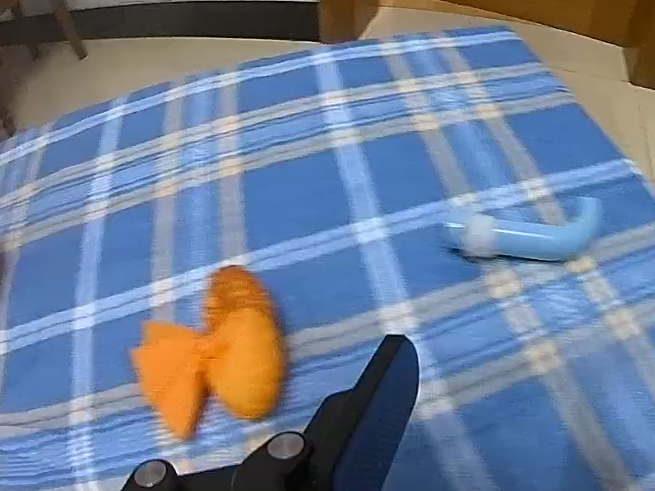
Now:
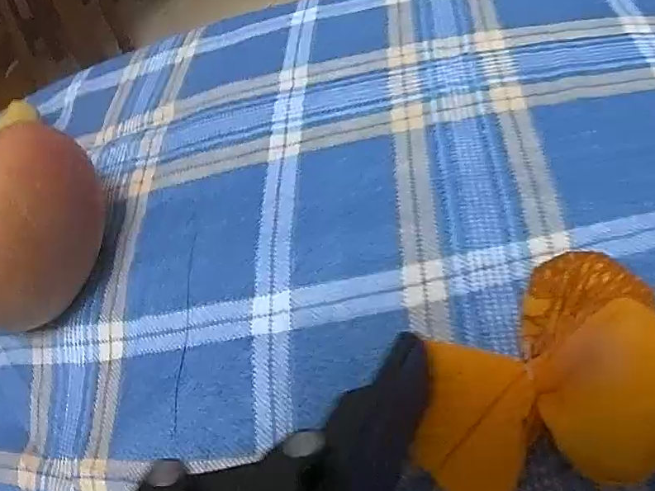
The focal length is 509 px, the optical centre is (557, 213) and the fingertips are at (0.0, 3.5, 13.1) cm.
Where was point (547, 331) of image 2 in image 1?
[215, 319]
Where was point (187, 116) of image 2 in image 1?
[41, 192]
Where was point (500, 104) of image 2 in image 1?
[224, 171]
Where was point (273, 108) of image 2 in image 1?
[92, 184]
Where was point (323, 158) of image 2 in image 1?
[118, 217]
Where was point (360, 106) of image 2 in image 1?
[143, 179]
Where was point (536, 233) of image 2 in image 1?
[227, 257]
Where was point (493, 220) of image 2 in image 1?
[205, 250]
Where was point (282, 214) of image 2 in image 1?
[92, 255]
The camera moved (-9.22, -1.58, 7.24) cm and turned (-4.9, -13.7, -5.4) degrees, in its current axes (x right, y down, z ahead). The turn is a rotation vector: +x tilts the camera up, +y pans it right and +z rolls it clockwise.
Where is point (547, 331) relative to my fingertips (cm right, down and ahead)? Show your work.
Same point in image 1: (215, 319)
Lens distortion: too large to triangulate
Depth ≈ 11.7 cm
Right of the camera = (x - centre x) · depth / focal length = (547 - 557) · 11.7 / 509 = -0.2 cm
Down from the camera = (y - centre y) · depth / focal length = (331 - 213) · 11.7 / 509 = 2.7 cm
From the fingertips = (right, down, depth) - fingertips = (-0.2, 2.7, 11.7) - (0.0, 3.5, 13.1) = (-0.2, -0.8, -1.4) cm
Between the fingers? maybe
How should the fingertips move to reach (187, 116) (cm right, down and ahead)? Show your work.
Same point in image 1: (41, 192)
Lens distortion: too large to triangulate
Depth ≈ 17.0 cm
Right of the camera ≈ -15.5 cm
Down from the camera ≈ -4.1 cm
From the fingertips = (right, down, depth) - fingertips = (-15.5, -4.1, 17.0) - (0.0, 3.5, 13.1) = (-15.5, -7.6, 3.9) cm
Between the fingers? no
